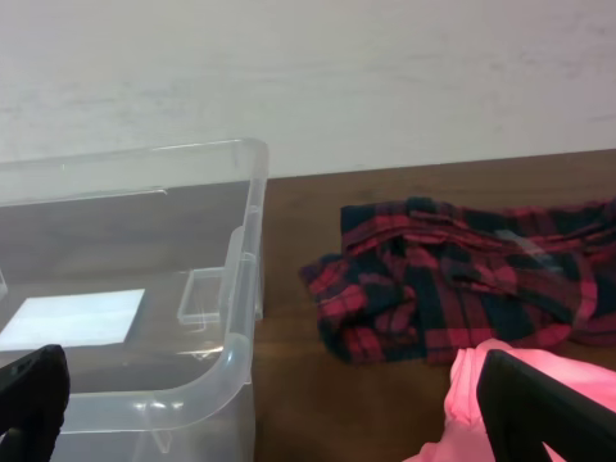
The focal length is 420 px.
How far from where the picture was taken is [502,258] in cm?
34.3

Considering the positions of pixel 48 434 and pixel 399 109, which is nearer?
pixel 48 434

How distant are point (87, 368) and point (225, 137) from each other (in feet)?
1.23

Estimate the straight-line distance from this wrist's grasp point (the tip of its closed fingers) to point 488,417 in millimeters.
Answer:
49

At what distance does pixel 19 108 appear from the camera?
1.829ft

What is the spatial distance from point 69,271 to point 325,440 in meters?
0.31

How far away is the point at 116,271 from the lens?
0.41m

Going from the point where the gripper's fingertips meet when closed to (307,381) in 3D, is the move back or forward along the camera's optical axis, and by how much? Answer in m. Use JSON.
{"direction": "forward", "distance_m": 0.208}

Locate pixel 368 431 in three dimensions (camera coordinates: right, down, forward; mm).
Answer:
(38, 126, 266)

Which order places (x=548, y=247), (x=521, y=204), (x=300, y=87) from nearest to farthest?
(x=548, y=247)
(x=521, y=204)
(x=300, y=87)

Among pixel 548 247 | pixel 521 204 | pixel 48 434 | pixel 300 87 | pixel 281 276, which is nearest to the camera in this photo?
pixel 48 434

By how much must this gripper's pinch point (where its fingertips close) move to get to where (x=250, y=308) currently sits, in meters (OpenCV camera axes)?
(-0.016, -0.001, 0.084)

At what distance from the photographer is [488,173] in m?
0.59

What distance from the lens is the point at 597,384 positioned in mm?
259

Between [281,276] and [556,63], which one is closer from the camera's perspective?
[281,276]

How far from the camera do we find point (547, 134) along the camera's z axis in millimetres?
623

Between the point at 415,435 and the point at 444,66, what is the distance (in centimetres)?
47.7

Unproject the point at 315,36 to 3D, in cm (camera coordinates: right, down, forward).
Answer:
(0.8, -25.3, 54.1)

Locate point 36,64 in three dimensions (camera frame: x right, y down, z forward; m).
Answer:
(-0.370, -0.227, 0.532)

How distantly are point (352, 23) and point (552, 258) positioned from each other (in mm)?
375

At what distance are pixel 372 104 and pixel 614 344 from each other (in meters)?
0.40

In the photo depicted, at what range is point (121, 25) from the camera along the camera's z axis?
517 mm

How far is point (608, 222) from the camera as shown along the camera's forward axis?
0.38m

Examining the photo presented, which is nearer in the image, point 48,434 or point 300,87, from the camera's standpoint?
point 48,434

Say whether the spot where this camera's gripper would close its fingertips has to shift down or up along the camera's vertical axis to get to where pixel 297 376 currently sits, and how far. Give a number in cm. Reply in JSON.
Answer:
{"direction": "down", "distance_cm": 7.3}

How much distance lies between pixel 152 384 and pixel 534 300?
281 millimetres

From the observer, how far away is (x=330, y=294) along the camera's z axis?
0.32 metres
